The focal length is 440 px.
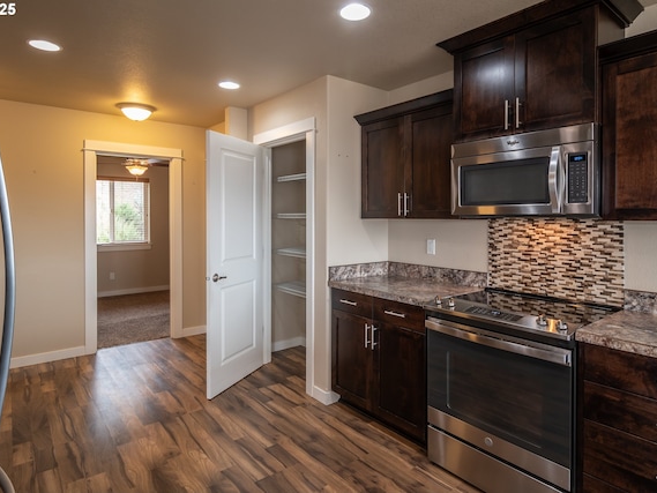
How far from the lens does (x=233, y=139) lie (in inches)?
146

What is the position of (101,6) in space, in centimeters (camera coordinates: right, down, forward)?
(-118, -124, 230)

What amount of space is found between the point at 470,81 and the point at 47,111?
401 centimetres

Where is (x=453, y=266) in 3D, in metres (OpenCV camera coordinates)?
(0.92, 0.14, 3.26)

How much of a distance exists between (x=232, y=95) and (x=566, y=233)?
2.91 metres

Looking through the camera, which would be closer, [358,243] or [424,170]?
[424,170]

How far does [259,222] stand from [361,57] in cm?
174

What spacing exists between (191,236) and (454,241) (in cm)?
329

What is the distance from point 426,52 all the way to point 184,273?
145 inches

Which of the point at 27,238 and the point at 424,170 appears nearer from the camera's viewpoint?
the point at 424,170

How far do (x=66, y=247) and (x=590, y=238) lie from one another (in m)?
4.61

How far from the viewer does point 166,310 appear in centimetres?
678

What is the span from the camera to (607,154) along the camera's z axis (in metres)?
2.08

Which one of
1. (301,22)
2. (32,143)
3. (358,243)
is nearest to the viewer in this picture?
(301,22)

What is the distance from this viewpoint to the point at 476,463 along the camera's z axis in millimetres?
2317

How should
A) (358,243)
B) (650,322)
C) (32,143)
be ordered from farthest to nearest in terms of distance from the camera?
1. (32,143)
2. (358,243)
3. (650,322)

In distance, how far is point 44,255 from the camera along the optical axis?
440cm

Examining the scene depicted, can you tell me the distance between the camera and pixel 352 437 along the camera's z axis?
288cm

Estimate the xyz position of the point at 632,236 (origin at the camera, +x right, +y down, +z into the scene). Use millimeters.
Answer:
(1592, -55, 2308)

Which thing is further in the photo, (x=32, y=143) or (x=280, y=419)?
(x=32, y=143)

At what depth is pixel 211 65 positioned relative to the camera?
3.16 m

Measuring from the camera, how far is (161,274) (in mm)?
8404

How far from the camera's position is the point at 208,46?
2.83 m
